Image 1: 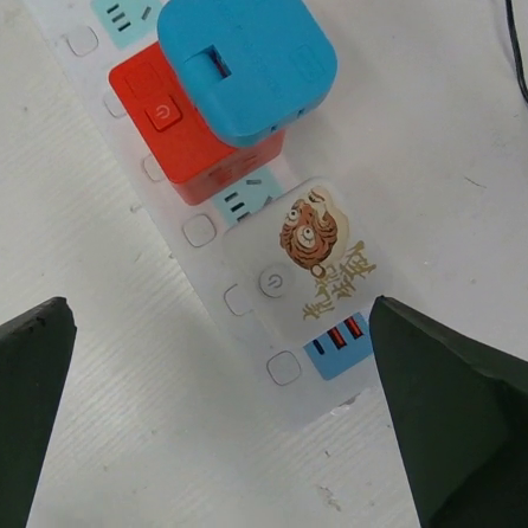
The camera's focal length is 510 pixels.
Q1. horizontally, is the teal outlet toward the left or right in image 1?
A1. Left

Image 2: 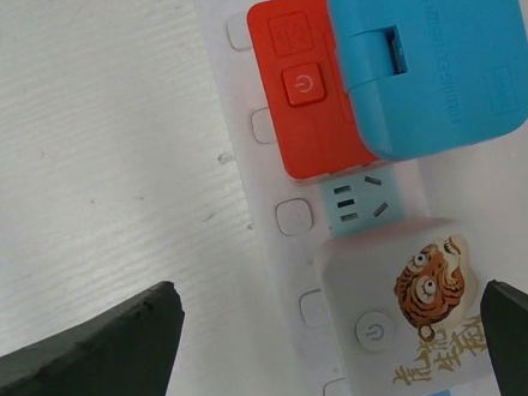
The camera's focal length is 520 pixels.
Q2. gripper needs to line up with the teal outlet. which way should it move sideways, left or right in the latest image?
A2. Right

